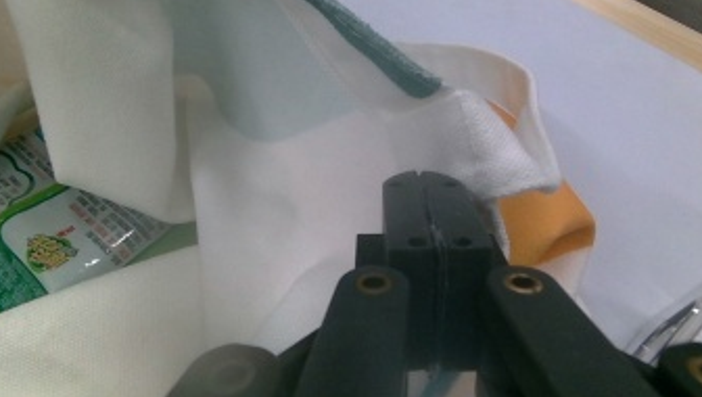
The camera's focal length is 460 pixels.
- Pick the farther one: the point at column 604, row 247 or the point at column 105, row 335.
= point at column 604, row 247
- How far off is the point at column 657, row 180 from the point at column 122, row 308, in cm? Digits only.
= 23.7
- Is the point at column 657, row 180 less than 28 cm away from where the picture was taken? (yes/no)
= yes
